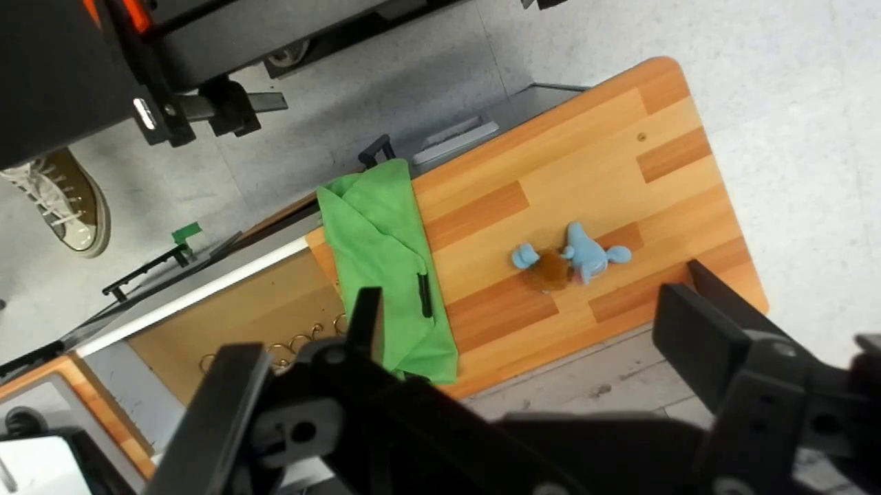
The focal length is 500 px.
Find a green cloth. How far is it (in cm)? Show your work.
Pixel: (374, 234)
Opposite edges: (342, 292), (434, 268)
Size in the image = sqrt((434 - 342)^2 + (292 - 268)^2) = 95 px
Real size: about 10.1 cm
Distance = focal length * real size / size in the image = 500 * 10.1 / 95 = 53.2 cm
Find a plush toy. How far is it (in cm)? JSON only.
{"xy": [570, 263], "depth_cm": 50.1}
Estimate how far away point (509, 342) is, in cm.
54.8
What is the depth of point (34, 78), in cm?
37.3
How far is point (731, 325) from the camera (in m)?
0.129
